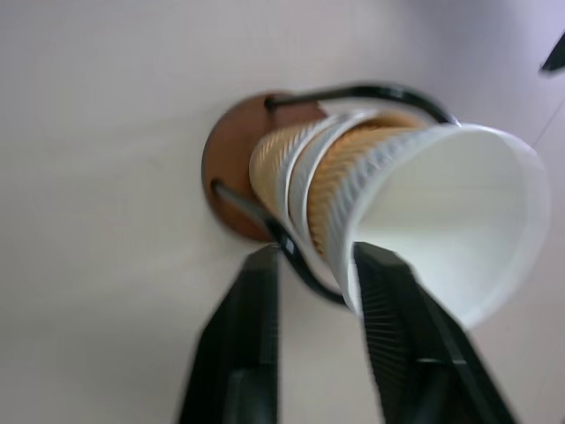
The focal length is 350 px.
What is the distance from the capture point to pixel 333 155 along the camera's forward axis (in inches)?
5.33

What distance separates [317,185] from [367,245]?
4.3cm

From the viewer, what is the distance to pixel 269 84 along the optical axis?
0.782ft

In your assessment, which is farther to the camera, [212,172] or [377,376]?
[212,172]

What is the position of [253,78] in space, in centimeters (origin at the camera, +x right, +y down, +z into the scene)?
(-1.6, -9.0, 23.3)

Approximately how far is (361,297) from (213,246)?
17.4 centimetres

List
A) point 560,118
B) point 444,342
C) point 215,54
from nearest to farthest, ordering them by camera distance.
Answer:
point 444,342 < point 215,54 < point 560,118

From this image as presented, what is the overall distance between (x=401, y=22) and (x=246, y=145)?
16.2 centimetres

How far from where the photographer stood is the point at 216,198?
23.6 cm

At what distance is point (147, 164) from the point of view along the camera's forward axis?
0.219m

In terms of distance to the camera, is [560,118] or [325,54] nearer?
[325,54]

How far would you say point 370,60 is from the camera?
10.47 inches

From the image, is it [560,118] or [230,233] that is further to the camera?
[560,118]

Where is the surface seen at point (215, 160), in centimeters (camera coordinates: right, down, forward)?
(-4.1, -3.4, 22.9)

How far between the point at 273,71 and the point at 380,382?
0.692 ft

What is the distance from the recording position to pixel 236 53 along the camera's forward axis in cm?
22.4

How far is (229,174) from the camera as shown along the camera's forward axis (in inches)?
9.24

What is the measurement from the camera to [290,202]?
14.9 cm

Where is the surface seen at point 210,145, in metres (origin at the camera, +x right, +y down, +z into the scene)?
(-0.044, -0.043, 0.226)

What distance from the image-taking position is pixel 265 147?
214 millimetres

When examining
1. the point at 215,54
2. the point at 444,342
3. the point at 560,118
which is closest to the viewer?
the point at 444,342

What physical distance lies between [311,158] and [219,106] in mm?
114
